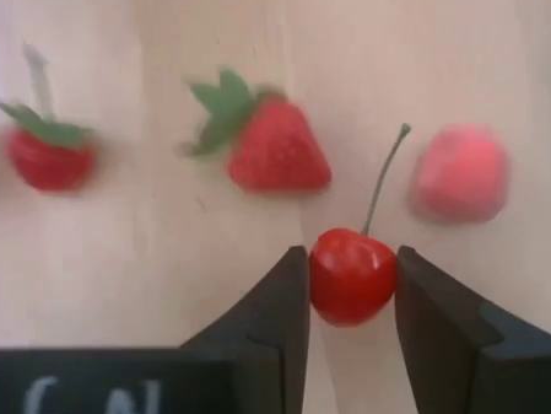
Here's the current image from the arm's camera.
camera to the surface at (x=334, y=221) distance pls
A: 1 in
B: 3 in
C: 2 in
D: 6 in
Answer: D
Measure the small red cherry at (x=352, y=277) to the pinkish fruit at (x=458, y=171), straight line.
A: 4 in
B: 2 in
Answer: B
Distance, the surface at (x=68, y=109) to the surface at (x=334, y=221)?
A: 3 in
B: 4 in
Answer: B
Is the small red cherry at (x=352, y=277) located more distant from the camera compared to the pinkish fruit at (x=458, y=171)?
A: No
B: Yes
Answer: A
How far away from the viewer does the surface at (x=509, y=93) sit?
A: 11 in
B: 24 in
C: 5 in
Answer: C
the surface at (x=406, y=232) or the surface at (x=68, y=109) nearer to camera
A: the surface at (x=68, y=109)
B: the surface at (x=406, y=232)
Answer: B
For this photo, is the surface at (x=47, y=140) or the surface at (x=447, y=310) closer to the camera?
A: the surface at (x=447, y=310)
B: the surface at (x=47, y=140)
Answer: A
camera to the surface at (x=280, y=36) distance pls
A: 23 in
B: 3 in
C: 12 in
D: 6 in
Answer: D
